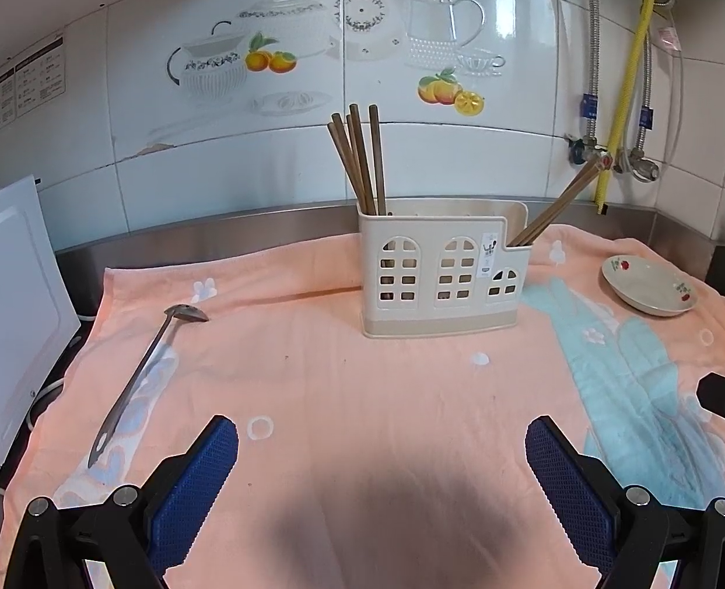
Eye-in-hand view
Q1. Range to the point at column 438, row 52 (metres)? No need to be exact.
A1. Somewhere near 0.40 metres.

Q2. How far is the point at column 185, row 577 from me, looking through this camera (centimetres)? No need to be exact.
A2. About 17 centimetres.

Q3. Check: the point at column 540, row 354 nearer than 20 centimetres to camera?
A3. no

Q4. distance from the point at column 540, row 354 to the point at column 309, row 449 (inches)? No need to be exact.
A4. Around 11 inches, point to point.

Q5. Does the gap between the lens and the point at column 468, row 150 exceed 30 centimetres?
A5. yes

